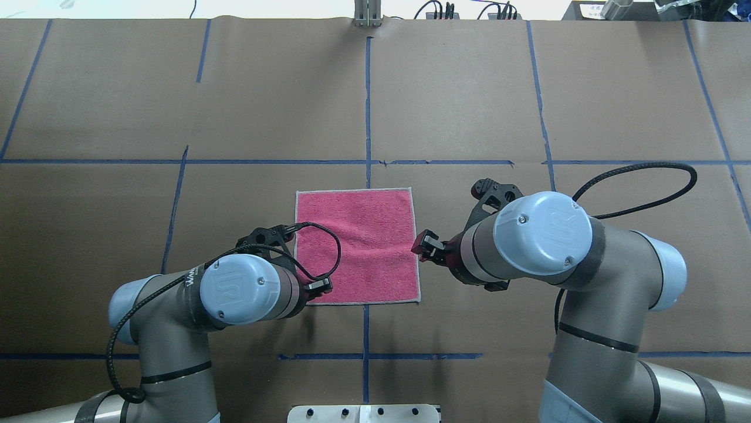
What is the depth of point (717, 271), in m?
0.821
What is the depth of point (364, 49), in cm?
101.0
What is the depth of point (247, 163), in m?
0.896
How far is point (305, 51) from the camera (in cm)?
100.5
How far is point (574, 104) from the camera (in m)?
0.956
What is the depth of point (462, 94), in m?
0.967
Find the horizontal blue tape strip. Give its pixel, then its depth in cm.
(3, 160), 89.0 cm
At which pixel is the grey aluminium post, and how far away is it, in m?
(367, 13), 0.989 m
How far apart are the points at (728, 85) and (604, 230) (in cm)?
90.7
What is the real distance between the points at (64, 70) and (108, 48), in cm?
11.4
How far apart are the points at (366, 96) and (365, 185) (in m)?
0.228
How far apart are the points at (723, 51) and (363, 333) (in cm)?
111.3
